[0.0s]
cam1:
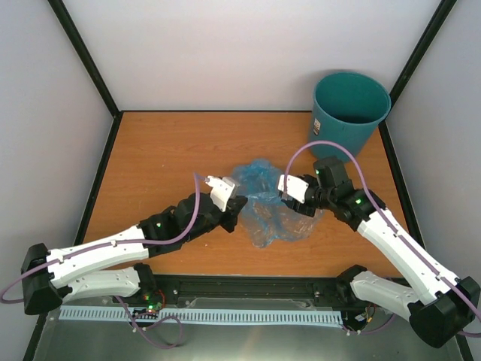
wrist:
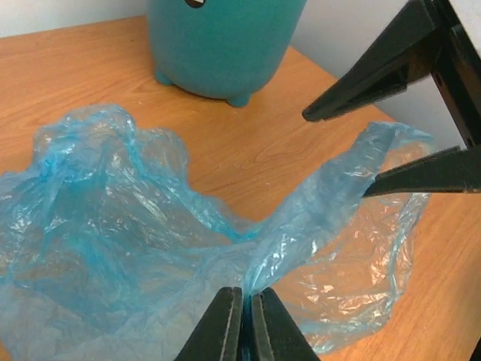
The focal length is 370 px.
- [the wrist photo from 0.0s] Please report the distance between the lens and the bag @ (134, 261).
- approx. 286 mm
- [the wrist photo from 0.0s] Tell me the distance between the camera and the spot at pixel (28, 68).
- approx. 501 mm
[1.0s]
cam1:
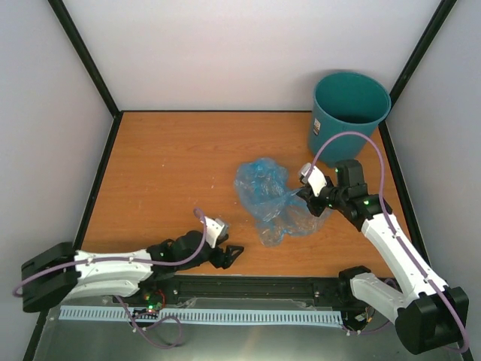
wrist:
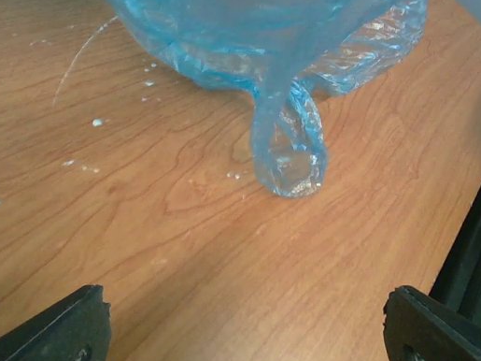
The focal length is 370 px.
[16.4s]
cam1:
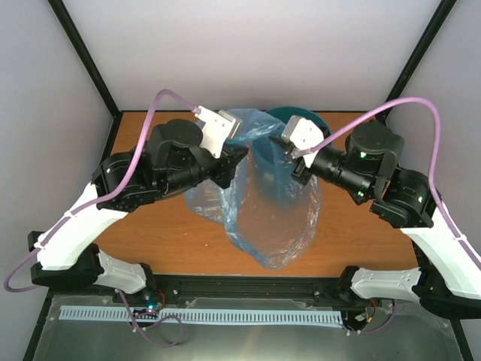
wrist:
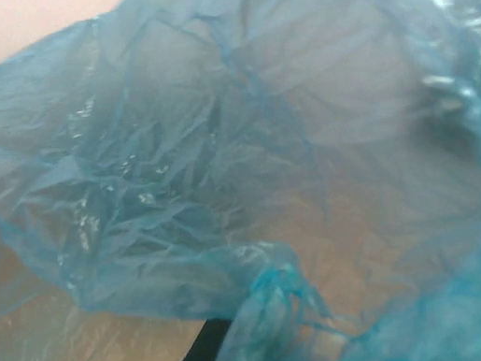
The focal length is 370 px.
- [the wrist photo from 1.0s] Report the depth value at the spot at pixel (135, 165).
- approx. 177 mm
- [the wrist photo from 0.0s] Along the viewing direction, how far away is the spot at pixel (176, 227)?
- approx. 310 mm
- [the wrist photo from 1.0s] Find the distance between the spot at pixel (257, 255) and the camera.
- approx. 180 mm
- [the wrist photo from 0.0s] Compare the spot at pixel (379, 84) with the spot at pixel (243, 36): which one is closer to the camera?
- the spot at pixel (379, 84)
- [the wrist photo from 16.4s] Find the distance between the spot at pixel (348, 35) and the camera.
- approx. 441 mm
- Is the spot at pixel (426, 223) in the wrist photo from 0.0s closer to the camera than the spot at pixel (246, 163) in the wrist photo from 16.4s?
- no
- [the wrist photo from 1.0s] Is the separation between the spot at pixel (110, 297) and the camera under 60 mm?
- no
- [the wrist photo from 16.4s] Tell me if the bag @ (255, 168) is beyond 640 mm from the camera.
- no
